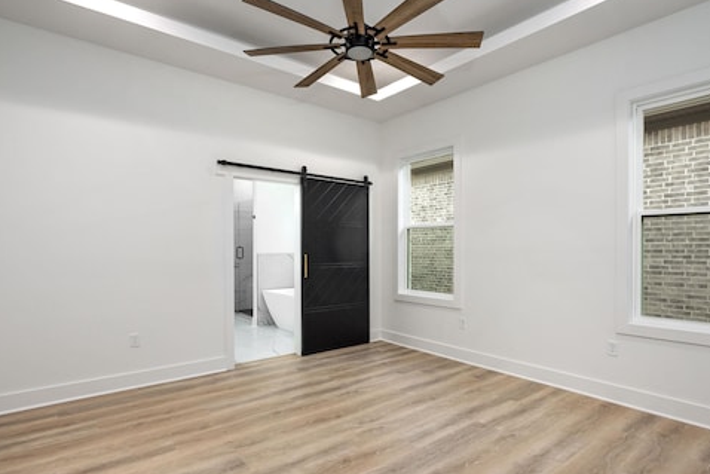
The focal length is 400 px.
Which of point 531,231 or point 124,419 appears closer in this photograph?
point 124,419

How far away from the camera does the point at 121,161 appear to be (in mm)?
3651

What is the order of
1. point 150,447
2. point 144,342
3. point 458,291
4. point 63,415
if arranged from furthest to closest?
point 458,291 > point 144,342 > point 63,415 > point 150,447

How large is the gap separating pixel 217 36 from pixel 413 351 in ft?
12.9

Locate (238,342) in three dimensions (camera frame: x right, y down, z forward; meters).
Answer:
(-1.56, 1.43, 5.41)

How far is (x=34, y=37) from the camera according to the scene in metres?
3.32

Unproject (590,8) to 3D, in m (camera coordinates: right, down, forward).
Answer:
(1.75, -1.69, 2.99)

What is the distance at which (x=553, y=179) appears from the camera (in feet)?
12.2

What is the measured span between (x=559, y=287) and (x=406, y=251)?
213 centimetres

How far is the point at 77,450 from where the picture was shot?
2.51 meters

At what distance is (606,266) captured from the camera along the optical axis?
330cm

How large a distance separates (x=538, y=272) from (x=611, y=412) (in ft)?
4.24

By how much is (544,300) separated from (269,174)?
3.14 m

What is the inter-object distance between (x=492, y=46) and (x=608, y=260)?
6.96 ft

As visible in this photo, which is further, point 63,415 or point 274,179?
point 274,179

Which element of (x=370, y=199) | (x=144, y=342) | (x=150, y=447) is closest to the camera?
(x=150, y=447)

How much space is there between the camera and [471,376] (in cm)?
389

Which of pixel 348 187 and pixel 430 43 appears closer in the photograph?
pixel 430 43

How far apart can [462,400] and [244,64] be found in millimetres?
3637

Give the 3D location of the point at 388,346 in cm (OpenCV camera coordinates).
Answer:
(44, 141, 510)

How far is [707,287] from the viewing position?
2884 millimetres

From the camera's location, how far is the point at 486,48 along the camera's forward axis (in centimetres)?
368

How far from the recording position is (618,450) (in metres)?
2.43
